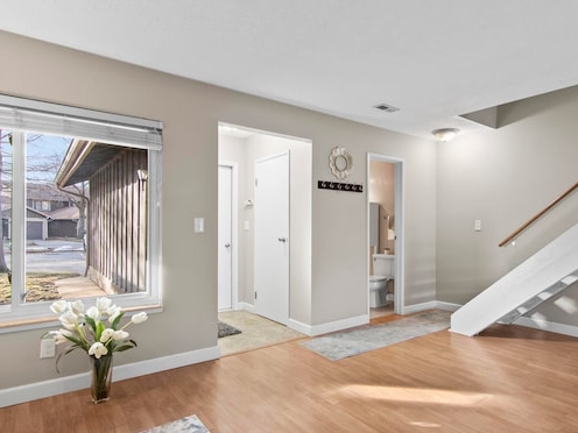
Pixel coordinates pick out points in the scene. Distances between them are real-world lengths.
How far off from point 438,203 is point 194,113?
3731 mm

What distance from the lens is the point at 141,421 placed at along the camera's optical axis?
238 cm

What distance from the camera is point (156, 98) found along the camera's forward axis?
3220mm

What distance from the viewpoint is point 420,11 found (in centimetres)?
216

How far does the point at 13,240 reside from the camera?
279 cm

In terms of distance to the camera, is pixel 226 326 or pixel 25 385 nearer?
pixel 25 385

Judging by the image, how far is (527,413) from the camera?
2.24 metres

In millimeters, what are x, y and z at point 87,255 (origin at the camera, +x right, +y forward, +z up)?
(-1639, 3139, -324)

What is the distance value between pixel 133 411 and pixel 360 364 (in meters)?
1.81

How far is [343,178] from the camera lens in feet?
14.3

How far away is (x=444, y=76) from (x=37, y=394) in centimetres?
402

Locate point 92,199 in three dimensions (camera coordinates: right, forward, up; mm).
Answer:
(-1612, 3169, 137)

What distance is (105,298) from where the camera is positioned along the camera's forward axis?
2.91 metres

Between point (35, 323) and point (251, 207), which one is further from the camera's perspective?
point (251, 207)

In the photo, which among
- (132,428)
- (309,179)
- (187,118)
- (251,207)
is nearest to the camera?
(132,428)

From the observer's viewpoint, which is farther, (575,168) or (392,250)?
(392,250)

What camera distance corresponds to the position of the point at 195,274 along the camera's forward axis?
3369mm

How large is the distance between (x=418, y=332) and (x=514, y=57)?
2.95 meters

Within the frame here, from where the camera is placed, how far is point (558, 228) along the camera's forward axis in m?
3.88

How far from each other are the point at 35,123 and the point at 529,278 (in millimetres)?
4492

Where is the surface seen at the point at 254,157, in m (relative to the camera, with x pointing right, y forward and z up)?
(-0.47, 5.24, 0.83)

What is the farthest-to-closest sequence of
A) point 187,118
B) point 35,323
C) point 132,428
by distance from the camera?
point 187,118 → point 35,323 → point 132,428

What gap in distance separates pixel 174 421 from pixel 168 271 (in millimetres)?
1255
